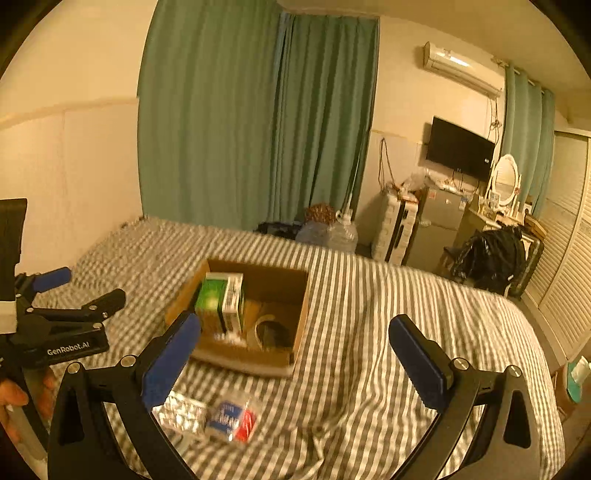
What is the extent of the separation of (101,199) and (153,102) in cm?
46.3

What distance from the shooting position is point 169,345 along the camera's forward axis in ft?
0.249

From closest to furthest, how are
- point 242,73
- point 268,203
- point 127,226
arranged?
point 127,226
point 242,73
point 268,203

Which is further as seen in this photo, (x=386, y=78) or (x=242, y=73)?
(x=386, y=78)

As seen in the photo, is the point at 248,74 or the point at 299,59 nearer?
the point at 248,74

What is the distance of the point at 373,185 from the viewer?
6.695 feet

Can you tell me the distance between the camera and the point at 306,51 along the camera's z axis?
5.377 feet

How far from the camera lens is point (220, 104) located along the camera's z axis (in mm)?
1147

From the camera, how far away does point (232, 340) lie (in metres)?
0.370

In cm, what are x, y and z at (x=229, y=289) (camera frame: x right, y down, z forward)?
(-11.8, 7.5, 39.8)

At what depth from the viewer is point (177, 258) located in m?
0.608

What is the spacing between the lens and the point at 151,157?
0.788 meters

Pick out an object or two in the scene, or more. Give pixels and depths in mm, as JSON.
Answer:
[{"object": "brown tape roll", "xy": [268, 327], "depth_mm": 406}, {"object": "silver blister pack", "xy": [183, 412], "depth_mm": 252}, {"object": "small blue-and-red packet", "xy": [231, 421], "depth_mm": 237}, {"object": "green medicine box", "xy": [212, 301], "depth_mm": 373}, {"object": "small fridge", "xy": [440, 225], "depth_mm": 1626}, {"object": "open cardboard box", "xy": [305, 299], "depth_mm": 385}]

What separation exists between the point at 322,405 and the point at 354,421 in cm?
6.0

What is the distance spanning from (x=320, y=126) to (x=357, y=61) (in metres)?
0.802

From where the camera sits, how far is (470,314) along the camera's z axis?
46.2 cm

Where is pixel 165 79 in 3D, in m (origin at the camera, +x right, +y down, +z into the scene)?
(-0.567, -0.737, 0.666)

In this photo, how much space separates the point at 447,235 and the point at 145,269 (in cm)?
205.0
